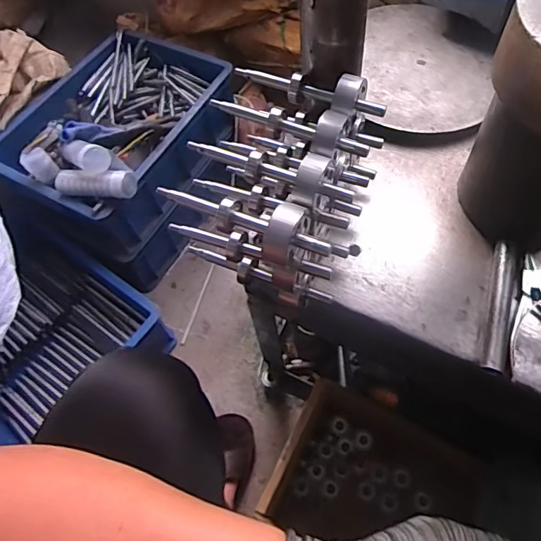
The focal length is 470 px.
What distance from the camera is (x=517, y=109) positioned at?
0.34 meters

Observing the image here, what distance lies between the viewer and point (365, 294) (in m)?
0.50

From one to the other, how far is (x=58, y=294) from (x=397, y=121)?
2.398 ft

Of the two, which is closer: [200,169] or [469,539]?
[469,539]

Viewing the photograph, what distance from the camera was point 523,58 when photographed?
31.2 centimetres

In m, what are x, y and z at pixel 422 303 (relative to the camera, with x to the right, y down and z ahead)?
(0.159, 0.031, 0.492)

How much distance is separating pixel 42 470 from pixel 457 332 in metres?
0.36

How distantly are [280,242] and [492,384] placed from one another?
0.59m

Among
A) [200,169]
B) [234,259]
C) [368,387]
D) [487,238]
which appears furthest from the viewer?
[200,169]

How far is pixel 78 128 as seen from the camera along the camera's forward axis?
798 millimetres

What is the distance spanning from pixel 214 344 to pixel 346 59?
2.185ft

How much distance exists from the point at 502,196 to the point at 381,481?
0.56 meters

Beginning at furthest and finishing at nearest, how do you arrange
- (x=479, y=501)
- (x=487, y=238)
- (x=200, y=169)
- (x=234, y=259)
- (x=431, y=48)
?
(x=200, y=169) > (x=479, y=501) > (x=431, y=48) > (x=487, y=238) > (x=234, y=259)

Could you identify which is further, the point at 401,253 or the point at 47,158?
the point at 47,158

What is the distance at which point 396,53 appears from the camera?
2.055 feet

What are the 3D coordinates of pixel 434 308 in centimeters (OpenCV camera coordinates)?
(17.0, 3.6, 48.7)

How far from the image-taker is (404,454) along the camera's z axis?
32.81 inches

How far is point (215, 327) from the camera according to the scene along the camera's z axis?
98.5cm

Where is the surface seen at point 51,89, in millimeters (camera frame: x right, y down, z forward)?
(-433, -364, 923)

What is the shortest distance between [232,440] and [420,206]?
538 millimetres

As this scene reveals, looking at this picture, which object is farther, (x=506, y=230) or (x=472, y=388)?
(x=472, y=388)

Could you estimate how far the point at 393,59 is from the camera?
2.037 ft

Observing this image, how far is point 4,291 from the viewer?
27.46 inches
